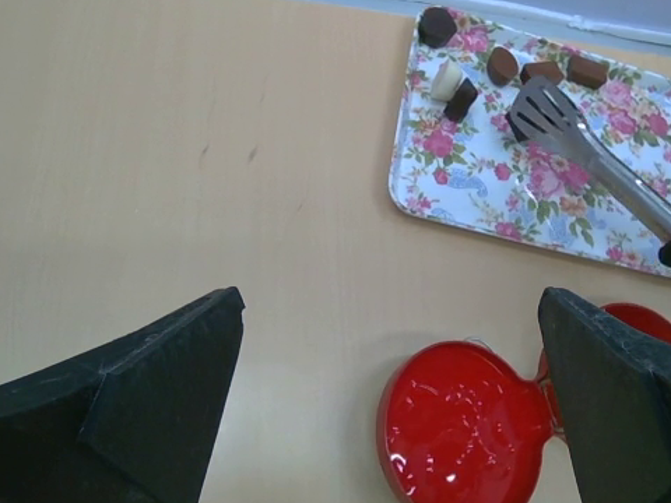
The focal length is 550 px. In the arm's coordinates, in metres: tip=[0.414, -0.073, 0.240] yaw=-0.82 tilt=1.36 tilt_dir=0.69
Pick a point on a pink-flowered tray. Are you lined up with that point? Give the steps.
Pink-flowered tray: at (466, 175)
Going straight down, the gripper lands at: (315, 417)
Offset right in the image ≈ 0.105 m
Offset up in the image ≈ 0.186 m
Image right, in the arm's axes = (cos(yaw), sin(yaw)) = (cos(-0.82), sin(-0.82)) = (0.682, -0.731)
Image up, in the arm's axes = (-sin(yaw), cos(yaw)) = (0.731, 0.682)
Move = offset right × image right + offset up × image up = 0.105 × (0.682, -0.731) + 0.186 × (0.731, 0.682) = (0.208, 0.050) m
Target = tip + move = (0.414, -0.073) + (0.208, 0.050) = (0.622, -0.023) m
Length of the move = √(0.208² + 0.050²) = 0.214 m
Lined up (within 0.02 m)? 0.214 ≥ 0.02, so no
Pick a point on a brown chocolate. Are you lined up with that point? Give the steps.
Brown chocolate: at (583, 70)
Going straight down, the gripper lands at: (315, 417)
Offset right in the image ≈ 0.219 m
Offset up in the image ≈ 0.307 m
Image right, in the arm's axes = (cos(yaw), sin(yaw)) = (cos(-0.82), sin(-0.82)) = (0.682, -0.731)
Image up, in the arm's axes = (-sin(yaw), cos(yaw)) = (0.731, 0.682)
Move = offset right × image right + offset up × image up = 0.219 × (0.682, -0.731) + 0.307 × (0.731, 0.682) = (0.374, 0.049) m
Target = tip + move = (0.414, -0.073) + (0.374, 0.049) = (0.788, -0.024) m
Length of the move = √(0.374² + 0.049²) = 0.377 m
Lined up (within 0.02 m)? 0.377 ≥ 0.02, so no
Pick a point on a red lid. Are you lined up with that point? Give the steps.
Red lid: at (462, 425)
Going straight down, the gripper lands at: (315, 417)
Offset right in the image ≈ 0.089 m
Offset up in the image ≈ -0.006 m
Image right, in the arm's axes = (cos(yaw), sin(yaw)) = (cos(-0.82), sin(-0.82)) = (0.682, -0.731)
Image up, in the arm's axes = (-sin(yaw), cos(yaw)) = (0.731, 0.682)
Move = offset right × image right + offset up × image up = 0.089 × (0.682, -0.731) + (-0.006) × (0.731, 0.682) = (0.056, -0.069) m
Target = tip + move = (0.414, -0.073) + (0.056, -0.069) = (0.470, -0.142) m
Length of the move = √(0.056² + (-0.069)²) = 0.089 m
Lined up (within 0.02 m)? 0.089 ≥ 0.02, so no
